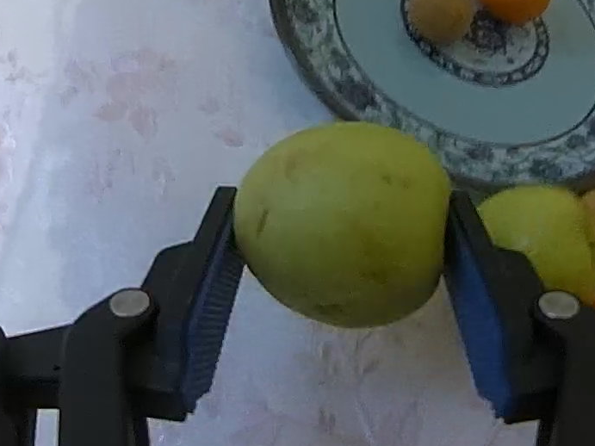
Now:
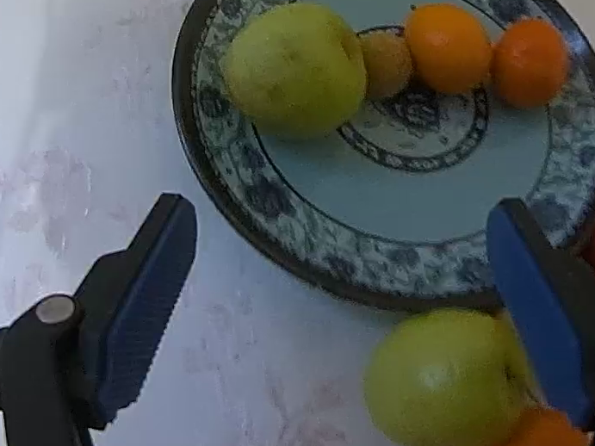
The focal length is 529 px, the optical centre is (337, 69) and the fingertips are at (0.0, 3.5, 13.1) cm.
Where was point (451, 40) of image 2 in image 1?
out of view
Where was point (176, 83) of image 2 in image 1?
out of view
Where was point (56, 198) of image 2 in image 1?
[145, 91]
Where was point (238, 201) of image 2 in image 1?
[330, 91]
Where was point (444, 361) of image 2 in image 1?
[538, 219]
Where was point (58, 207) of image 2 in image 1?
[148, 99]
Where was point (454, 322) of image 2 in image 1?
[536, 195]
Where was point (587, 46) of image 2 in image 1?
out of view
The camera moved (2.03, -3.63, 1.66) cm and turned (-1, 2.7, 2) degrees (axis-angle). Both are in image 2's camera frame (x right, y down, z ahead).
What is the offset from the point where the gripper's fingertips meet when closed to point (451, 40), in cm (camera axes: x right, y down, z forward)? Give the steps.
Match in image 1: out of view, so can't triangulate
Depth by eye ≈ 18.8 cm
Right of the camera = (x − centre x) × depth ÷ focal length = (451 − 337) × 18.8 ÷ 529 = 4.1 cm
Down from the camera = (y − centre y) × depth ÷ focal length = (40 − 69) × 18.8 ÷ 529 = -1.0 cm
From the fingertips = (right, down, depth) − fingertips = (4.1, -1.0, 18.8) − (0.0, 3.5, 13.1) = (4.1, -4.5, 5.7) cm
Is that point where the fingertips would close? no
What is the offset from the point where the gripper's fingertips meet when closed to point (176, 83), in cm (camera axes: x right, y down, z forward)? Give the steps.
Match in image 1: out of view, so can't triangulate
Depth by eye ≈ 17.1 cm
Right of the camera ≈ -5.4 cm
Down from the camera ≈ 0.4 cm
From the fingertips = (right, down, depth) − fingertips = (-5.4, 0.4, 17.1) − (0.0, 3.5, 13.1) = (-5.4, -3.1, 4.0) cm
Is that point where the fingertips would close? no
